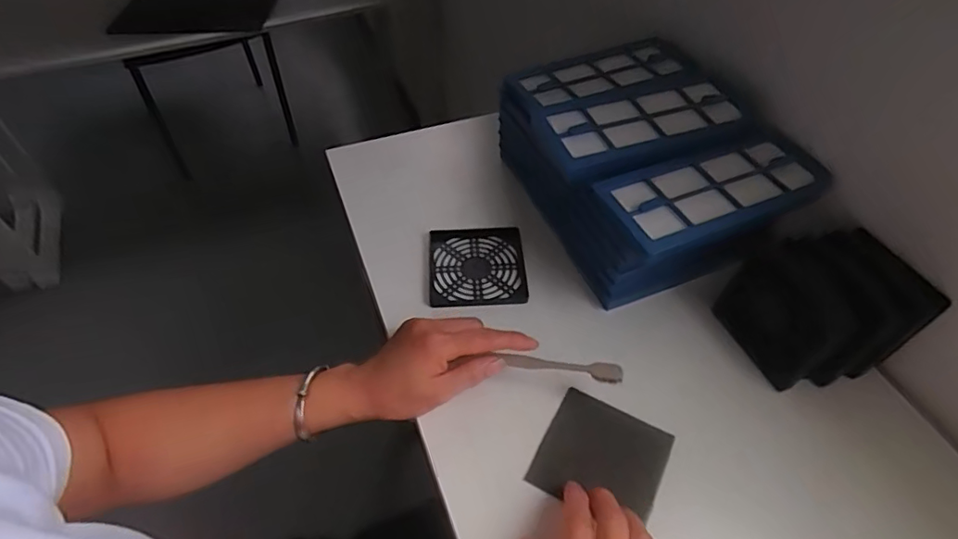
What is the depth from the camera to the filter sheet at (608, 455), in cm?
43.1
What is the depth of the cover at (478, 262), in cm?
55.7
